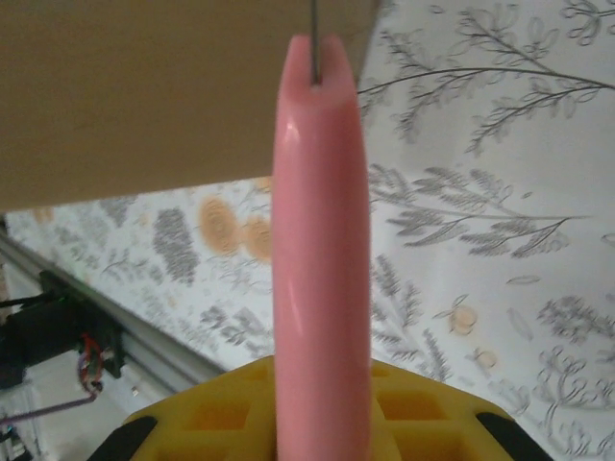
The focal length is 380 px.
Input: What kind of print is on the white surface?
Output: Grey leafy branches and plants with some orange round shapes.
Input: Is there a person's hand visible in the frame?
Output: No, there's no hand in view.
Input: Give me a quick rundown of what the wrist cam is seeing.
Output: A long pink object with a thin metal piece at its tip is front and center, with yellow and black gripper parts behind it at the bottom. Below is a white surface printed with plants, with a plain brown panel at the upper left. A metal rail with a dark component and some wires runs along the lower left.
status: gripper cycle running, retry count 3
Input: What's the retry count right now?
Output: 3 retries
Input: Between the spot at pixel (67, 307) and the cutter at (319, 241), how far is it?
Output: Roughly 48.1 cm in a straight line.
